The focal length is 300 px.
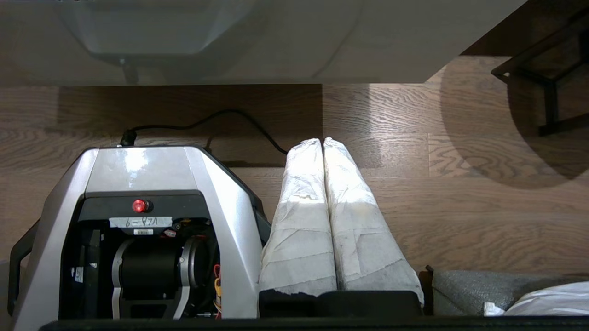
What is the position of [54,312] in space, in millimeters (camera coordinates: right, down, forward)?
(-480, 289, 581)

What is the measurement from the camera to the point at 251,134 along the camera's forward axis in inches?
33.87

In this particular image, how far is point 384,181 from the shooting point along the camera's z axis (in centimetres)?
83.4

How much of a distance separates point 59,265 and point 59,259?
0.01m

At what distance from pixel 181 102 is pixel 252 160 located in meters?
0.28

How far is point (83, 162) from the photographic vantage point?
60.9 cm

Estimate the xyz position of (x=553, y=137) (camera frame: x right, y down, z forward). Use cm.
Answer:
(73.6, -8.4, 84.0)

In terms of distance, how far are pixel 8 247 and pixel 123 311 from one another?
51.3 centimetres

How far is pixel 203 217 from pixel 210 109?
39.1 cm

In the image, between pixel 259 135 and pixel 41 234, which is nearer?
pixel 41 234

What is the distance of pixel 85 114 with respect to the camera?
87.8 cm

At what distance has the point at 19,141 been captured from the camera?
870 millimetres

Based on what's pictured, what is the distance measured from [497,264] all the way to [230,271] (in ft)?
2.37

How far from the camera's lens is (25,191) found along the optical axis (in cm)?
85.3

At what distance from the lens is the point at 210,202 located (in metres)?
0.59

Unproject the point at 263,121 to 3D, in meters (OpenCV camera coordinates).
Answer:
(-0.096, -0.131, 0.864)

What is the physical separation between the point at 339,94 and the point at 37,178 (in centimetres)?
91.6

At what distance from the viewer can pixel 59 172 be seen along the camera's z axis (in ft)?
2.81

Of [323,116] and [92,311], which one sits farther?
[323,116]

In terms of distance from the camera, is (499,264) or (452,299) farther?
(499,264)

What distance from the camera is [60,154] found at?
0.86 metres
